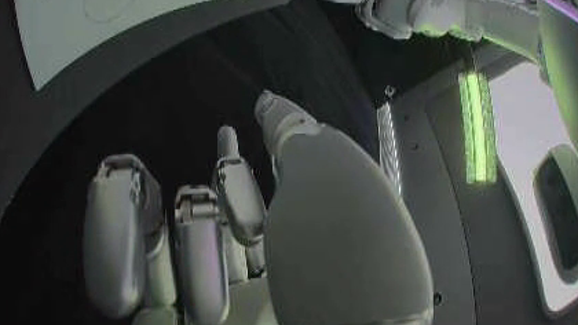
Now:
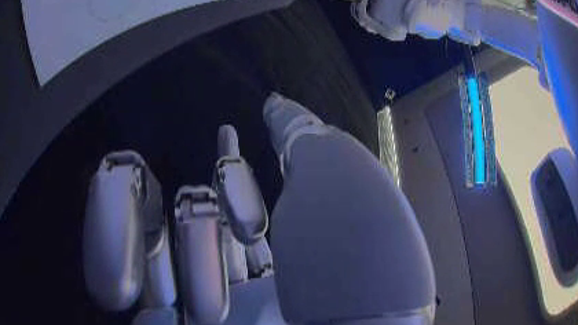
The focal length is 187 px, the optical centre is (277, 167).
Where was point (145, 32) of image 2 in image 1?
[141, 32]
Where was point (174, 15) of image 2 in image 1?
[170, 15]
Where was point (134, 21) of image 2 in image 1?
[130, 21]
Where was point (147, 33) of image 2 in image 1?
[144, 34]
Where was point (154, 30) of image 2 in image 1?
[151, 31]
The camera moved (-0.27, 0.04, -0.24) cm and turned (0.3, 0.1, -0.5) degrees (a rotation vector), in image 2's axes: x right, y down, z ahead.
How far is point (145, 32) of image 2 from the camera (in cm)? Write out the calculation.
Match in image 1: (141, 32)
Lens distortion: too large to triangulate
Depth ~ 19.8 cm
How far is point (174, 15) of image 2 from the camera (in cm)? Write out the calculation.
Match in image 1: (170, 15)
Lens distortion: too large to triangulate
Depth ~ 22.8 cm
